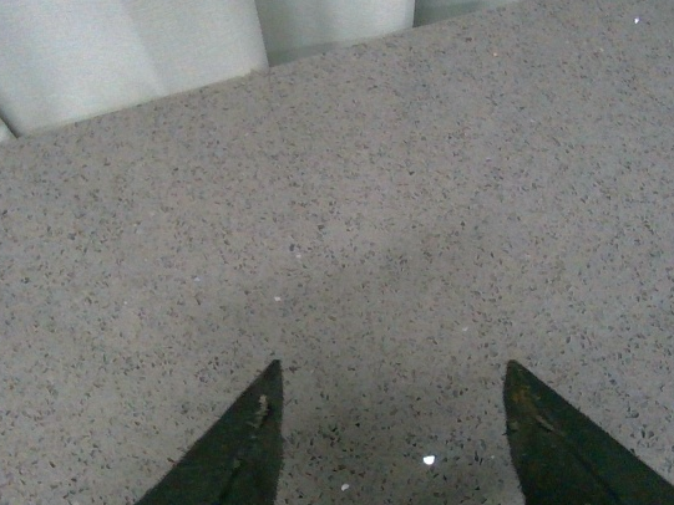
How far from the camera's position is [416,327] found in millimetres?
240

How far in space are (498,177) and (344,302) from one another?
0.377 ft

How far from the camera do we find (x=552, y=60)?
0.319 m

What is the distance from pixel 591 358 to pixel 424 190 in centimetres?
12.0

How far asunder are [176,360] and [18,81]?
200 mm

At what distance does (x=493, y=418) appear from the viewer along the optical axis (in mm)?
219

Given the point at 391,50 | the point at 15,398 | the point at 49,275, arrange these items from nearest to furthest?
the point at 15,398 < the point at 49,275 < the point at 391,50

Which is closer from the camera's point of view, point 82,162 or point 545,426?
point 545,426

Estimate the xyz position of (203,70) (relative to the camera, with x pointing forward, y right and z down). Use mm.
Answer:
(312, -83, -114)

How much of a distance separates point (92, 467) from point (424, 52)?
0.984ft

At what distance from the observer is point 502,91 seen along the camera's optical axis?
308 millimetres

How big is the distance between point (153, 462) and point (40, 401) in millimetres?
65

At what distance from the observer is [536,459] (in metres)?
0.083

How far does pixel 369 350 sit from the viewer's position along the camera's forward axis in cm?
23.6

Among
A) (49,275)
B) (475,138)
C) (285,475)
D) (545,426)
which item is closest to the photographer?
(545,426)

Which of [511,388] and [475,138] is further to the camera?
[475,138]

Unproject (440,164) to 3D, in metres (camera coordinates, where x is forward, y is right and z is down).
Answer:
(0.284, 0.059, -0.050)

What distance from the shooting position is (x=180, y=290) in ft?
0.834

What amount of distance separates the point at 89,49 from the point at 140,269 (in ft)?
0.436

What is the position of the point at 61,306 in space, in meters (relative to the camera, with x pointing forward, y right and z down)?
(0.253, -0.141, 0.028)

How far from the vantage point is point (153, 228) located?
27.2 centimetres

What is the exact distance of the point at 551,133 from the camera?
0.292 meters
